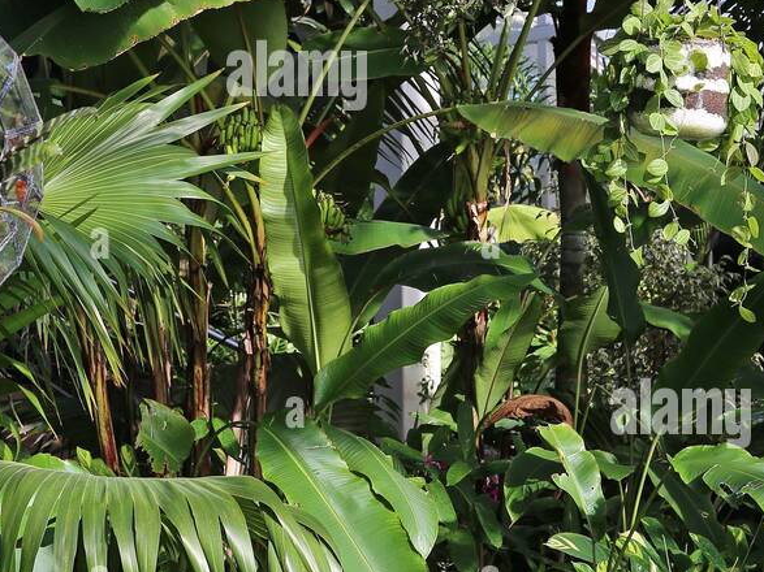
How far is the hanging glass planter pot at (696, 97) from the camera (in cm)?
320.3
